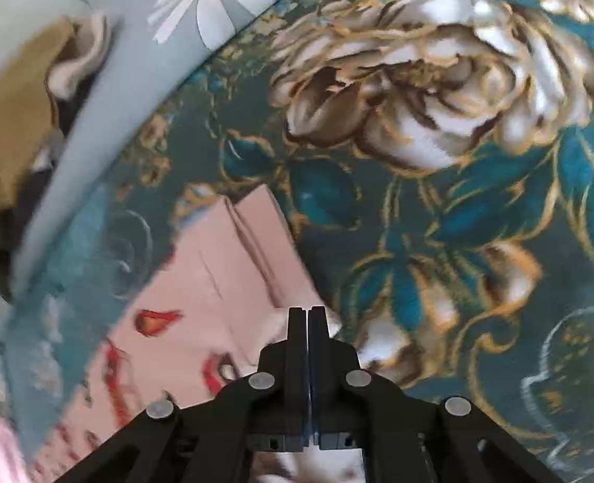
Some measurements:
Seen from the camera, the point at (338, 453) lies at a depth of 14.1 cm.
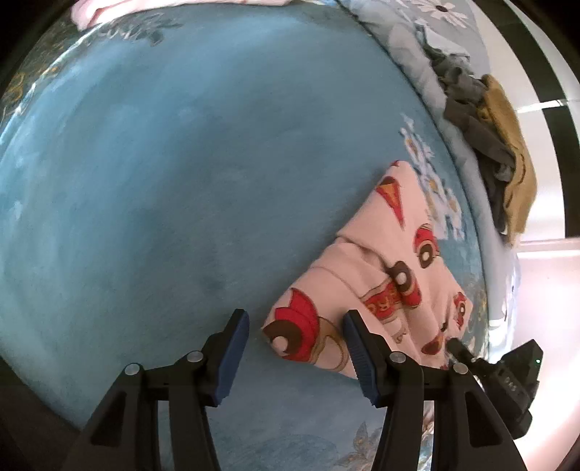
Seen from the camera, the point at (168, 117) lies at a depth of 13.4 cm.
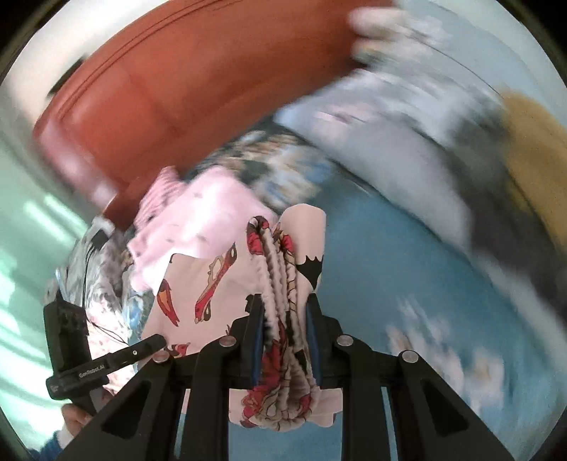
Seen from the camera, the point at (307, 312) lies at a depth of 10.2 cm.
